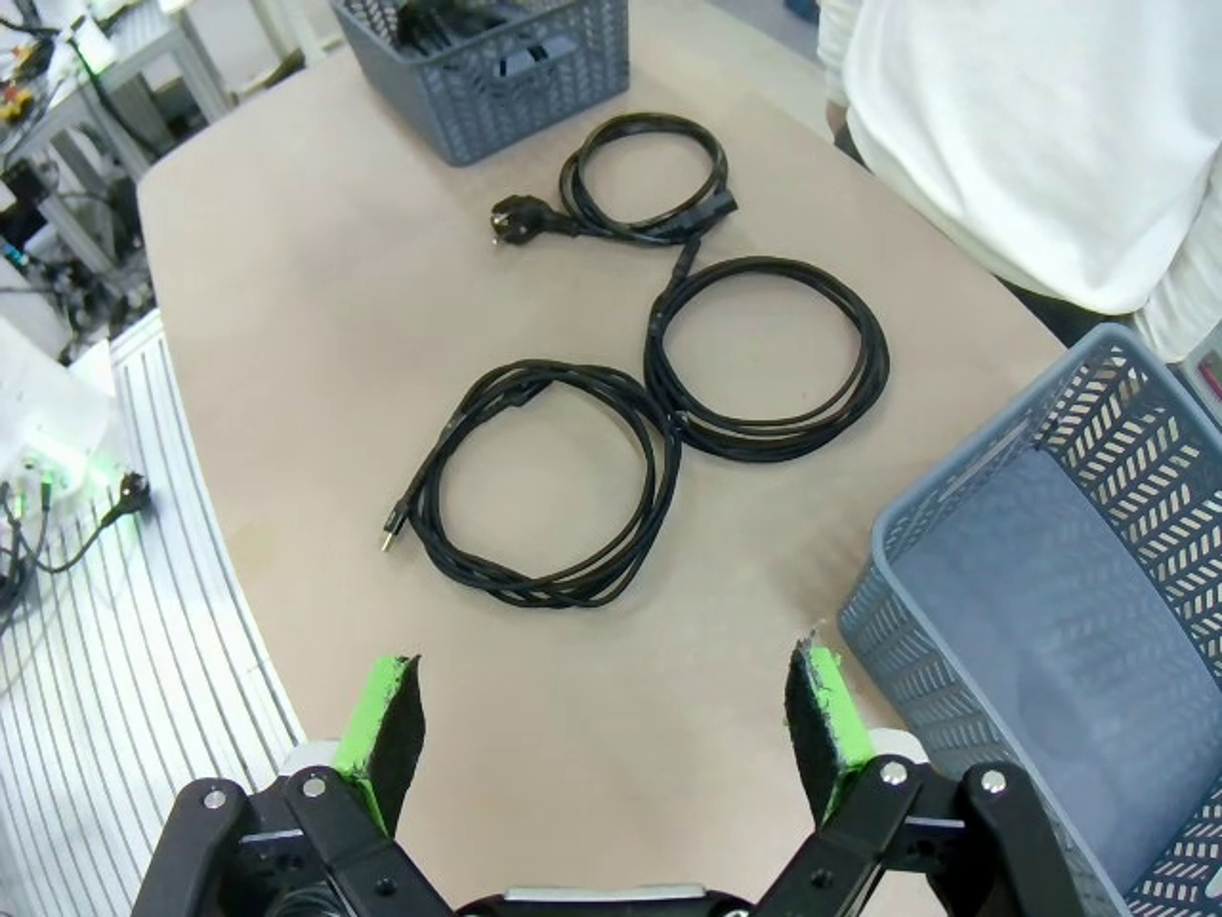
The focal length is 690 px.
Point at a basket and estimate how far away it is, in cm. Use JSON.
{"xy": [1033, 612], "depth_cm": 36.7}
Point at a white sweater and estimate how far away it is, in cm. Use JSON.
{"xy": [1051, 128], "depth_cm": 36.0}
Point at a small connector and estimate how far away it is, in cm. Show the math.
Position in the image: (520, 218)
Endpoints: (491, 219), (571, 219)
Span in pixels = 571 - 491 = 80 px
True span ≈ 6.3 cm
Depth = focal length * true span / span in pixels = 690 * 6.3 / 80 = 54.3 cm
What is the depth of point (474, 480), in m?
0.446
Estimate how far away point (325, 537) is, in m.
0.440
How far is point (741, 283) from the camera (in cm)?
49.4
